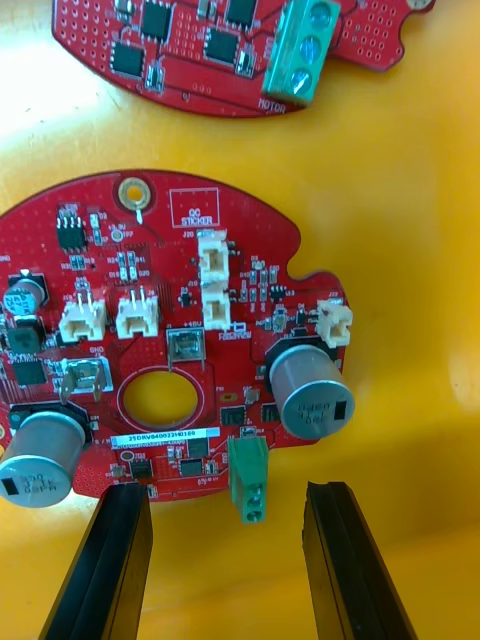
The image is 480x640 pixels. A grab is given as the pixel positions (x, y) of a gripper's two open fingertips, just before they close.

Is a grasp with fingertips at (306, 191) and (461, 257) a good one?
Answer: No

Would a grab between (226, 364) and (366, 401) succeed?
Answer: Yes

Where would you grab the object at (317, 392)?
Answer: [[223, 366], [382, 357]]

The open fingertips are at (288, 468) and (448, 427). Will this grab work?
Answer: No

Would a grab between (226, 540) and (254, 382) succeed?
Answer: No

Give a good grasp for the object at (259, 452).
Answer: [[190, 468], [298, 473]]

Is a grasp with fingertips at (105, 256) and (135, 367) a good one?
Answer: Yes

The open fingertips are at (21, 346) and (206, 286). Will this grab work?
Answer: No

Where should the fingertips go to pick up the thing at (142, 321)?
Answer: [[101, 260], [128, 367]]

